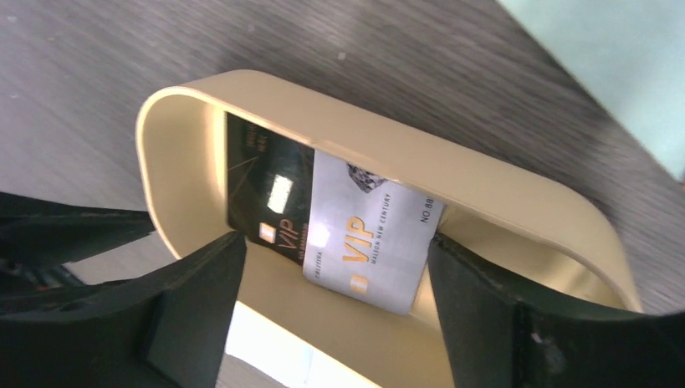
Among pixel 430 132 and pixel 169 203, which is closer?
pixel 430 132

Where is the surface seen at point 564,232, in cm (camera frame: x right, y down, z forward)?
(6.0, 1.0, 9.7)

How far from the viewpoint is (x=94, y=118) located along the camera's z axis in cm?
23.7

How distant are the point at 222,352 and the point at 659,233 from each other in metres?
0.149

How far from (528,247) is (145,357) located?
0.420 ft

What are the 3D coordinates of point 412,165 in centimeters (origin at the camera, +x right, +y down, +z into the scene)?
(2.1, -0.9, 10.9)

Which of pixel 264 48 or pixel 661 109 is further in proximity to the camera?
pixel 264 48

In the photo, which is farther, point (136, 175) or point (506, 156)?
point (136, 175)

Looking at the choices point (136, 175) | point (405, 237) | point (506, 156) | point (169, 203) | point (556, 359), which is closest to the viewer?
point (556, 359)

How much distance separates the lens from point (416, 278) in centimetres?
15.9

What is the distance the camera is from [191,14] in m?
0.161

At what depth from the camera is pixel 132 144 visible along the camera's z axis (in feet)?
0.755

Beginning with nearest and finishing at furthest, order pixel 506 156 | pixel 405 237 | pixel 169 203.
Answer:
pixel 506 156
pixel 405 237
pixel 169 203

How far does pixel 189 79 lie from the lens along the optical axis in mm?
180

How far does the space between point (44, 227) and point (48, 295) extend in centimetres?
3.8

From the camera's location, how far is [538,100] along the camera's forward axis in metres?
0.114

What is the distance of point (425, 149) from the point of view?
12.0 centimetres

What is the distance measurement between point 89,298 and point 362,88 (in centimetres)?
10.9

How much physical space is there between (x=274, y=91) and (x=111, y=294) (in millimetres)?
84

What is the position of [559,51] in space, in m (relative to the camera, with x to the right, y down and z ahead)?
(0.063, -0.041, 0.104)

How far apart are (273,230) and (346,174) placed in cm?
6.0

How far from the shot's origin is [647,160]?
108 mm

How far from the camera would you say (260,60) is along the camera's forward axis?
0.155 m
